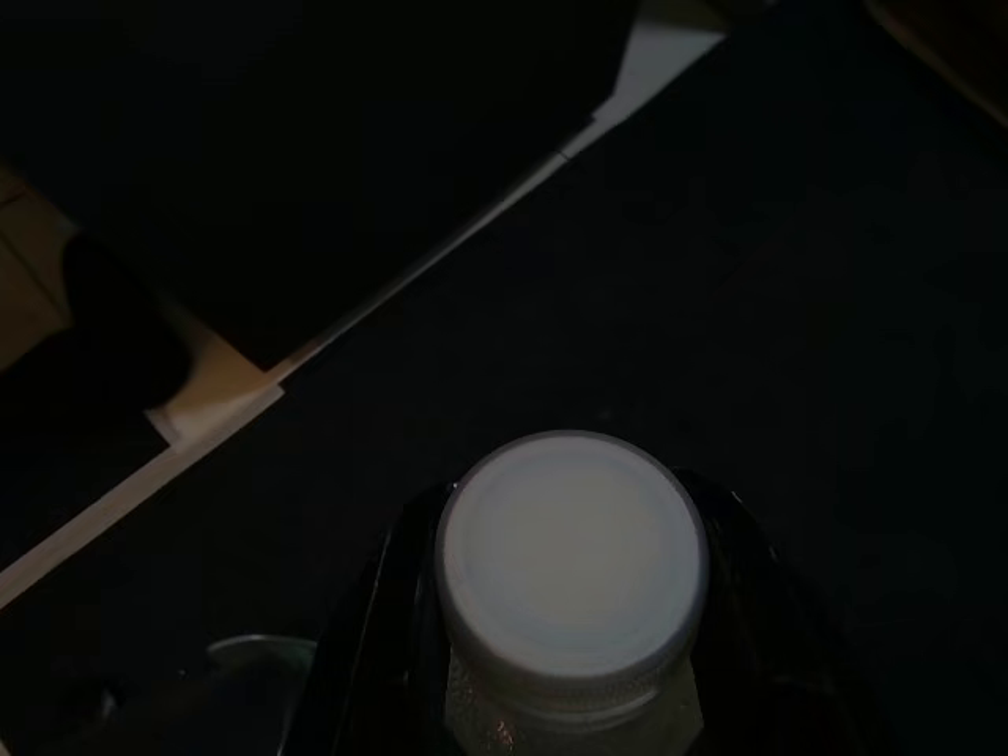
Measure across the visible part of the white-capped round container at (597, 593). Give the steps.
True size: about 3.0 cm
Opposite edges: (440, 593), (704, 593)
Size in pixels = 704 - 440 = 264 px
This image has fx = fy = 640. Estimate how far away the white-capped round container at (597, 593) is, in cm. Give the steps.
Depth = focal length * true size / size in pixels = 640 * 3.0 / 264 = 7.3 cm
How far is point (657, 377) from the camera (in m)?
0.711
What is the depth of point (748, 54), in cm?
83.5
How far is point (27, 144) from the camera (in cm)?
30.4
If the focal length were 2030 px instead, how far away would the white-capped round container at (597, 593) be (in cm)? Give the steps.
Depth = focal length * true size / size in pixels = 2030 * 3.0 / 264 = 23.1 cm
